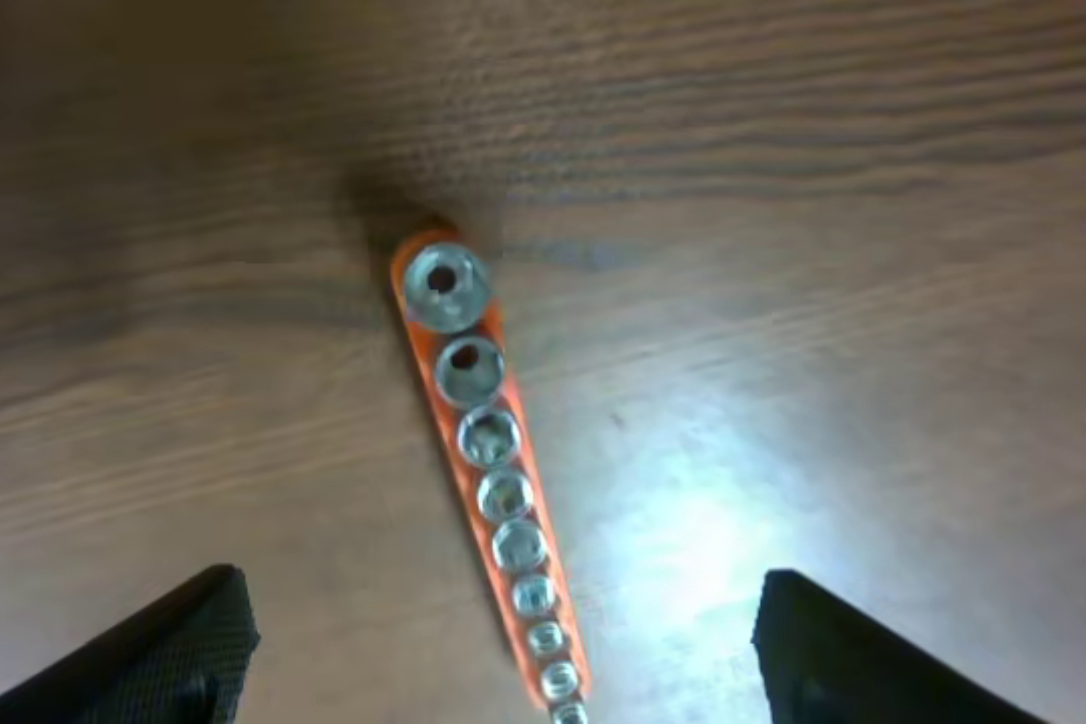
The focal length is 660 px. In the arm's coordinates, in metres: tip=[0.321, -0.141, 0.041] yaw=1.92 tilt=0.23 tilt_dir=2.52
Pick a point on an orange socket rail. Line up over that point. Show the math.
Orange socket rail: at (525, 449)
Going straight down, the gripper lands at: (459, 476)
Error right in the picture ≈ 0.015 m
Error up in the picture ≈ 0.001 m
Picture right, in the arm's axes = (cos(yaw), sin(yaw)) = (cos(1.92), sin(1.92)) = (-0.342, 0.940)
Picture up, in the arm's axes = (-sin(yaw), cos(yaw)) = (-0.940, -0.342)
Move = error right · picture right + error up · picture up = 0.015 · (-0.342, 0.940) + 0.001 · (-0.940, -0.342) = (-0.006, 0.014) m
Target = tip + move = (0.321, -0.141) + (-0.006, 0.014) = (0.315, -0.127) m
Length of the move = √((-0.006)² + 0.014²) = 0.015 m
Lined up already (within 0.02 m)? 0.015 < 0.02, so yes
